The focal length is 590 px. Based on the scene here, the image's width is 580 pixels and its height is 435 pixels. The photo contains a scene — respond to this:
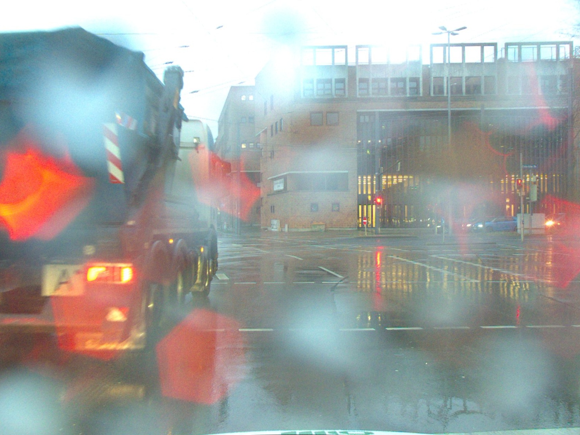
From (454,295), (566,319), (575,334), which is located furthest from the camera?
(454,295)

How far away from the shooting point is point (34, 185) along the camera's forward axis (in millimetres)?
6247

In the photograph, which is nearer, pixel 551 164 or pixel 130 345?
pixel 130 345

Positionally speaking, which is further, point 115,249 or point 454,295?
point 454,295

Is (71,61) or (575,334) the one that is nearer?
(71,61)

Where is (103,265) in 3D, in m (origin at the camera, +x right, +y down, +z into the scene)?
(-1.66, 0.41, 5.25)

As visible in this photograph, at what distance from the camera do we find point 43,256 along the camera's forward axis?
5.27m

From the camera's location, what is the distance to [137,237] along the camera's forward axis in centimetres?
595

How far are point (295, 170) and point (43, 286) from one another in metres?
61.9

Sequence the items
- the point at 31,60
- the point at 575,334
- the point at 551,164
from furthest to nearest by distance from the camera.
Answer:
the point at 551,164 → the point at 575,334 → the point at 31,60

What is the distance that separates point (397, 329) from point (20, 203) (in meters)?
5.03

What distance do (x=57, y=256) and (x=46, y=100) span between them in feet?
5.26

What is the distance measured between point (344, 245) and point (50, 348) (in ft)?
88.0

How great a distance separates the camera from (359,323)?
8.42 metres

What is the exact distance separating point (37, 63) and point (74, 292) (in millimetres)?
2181

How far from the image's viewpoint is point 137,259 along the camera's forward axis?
5336mm

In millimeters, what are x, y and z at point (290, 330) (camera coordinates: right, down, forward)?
(3, 1450, 7924)

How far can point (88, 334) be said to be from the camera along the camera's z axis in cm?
525

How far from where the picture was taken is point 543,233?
1687 inches

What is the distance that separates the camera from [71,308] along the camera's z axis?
5.25m

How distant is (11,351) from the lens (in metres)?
5.09

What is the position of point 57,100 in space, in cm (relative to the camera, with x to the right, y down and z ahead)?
(-228, -109, 576)

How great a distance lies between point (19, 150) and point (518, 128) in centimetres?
6389
